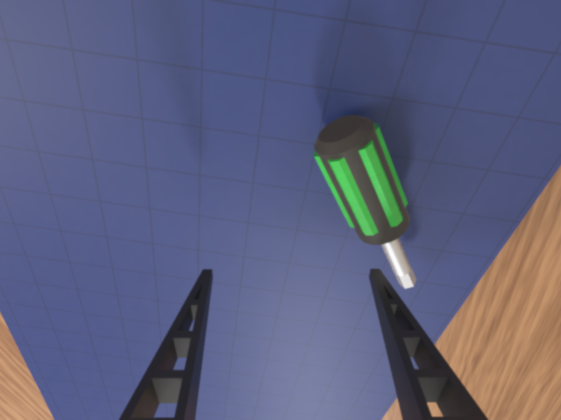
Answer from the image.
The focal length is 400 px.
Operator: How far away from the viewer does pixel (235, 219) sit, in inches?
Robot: around 7.3 in
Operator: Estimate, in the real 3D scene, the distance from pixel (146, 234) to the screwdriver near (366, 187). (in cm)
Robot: around 11.1 cm
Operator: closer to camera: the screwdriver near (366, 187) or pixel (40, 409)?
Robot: the screwdriver near (366, 187)
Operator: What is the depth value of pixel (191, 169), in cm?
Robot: around 16.9 cm
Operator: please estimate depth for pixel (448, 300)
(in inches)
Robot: around 8.4 in
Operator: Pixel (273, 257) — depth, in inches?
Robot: around 7.9 in
